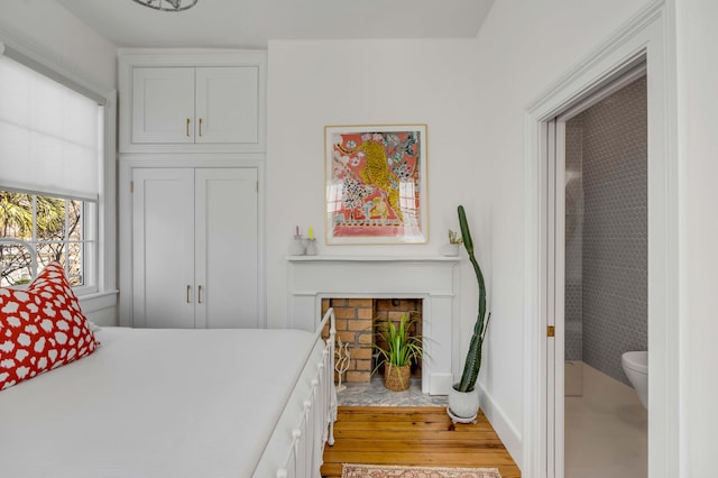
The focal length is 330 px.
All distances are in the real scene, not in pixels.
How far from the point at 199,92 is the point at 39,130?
1046 mm

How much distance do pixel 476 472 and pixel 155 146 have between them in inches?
123

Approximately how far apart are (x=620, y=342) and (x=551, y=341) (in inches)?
16.5

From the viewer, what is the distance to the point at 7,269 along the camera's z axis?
2.01 metres

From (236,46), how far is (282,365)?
2.50 meters

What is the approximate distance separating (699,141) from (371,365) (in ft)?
7.85

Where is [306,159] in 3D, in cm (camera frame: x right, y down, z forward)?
(-41, -62, 261)

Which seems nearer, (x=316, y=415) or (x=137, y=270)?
(x=316, y=415)

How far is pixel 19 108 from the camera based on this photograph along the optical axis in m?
2.01

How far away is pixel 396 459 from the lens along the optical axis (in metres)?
1.84

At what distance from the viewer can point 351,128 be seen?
8.50ft

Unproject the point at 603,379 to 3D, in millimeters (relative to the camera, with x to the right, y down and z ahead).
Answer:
(995, 574, 1366)

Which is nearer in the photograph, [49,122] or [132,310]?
[49,122]

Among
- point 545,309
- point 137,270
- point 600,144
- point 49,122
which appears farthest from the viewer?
point 137,270

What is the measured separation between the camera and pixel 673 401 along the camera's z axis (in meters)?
0.90

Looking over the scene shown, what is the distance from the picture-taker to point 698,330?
33.7 inches

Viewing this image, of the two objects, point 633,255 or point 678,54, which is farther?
point 633,255

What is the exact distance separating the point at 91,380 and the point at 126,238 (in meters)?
1.75

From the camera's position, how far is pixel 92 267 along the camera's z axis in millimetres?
2580

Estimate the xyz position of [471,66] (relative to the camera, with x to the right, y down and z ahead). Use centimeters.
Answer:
(87, -132, 257)

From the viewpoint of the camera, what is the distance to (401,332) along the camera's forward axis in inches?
102

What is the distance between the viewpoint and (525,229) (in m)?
1.75

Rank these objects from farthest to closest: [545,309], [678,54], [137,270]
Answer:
[137,270]
[545,309]
[678,54]
